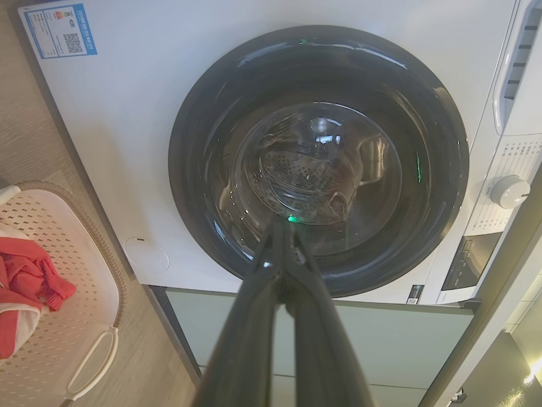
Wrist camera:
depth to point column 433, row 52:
330 mm
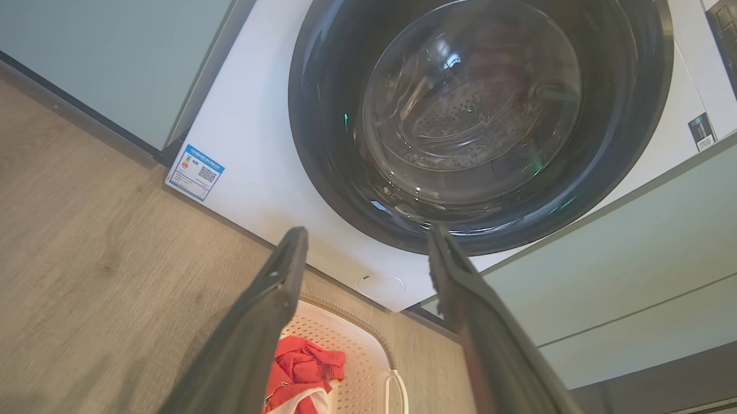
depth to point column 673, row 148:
426 mm
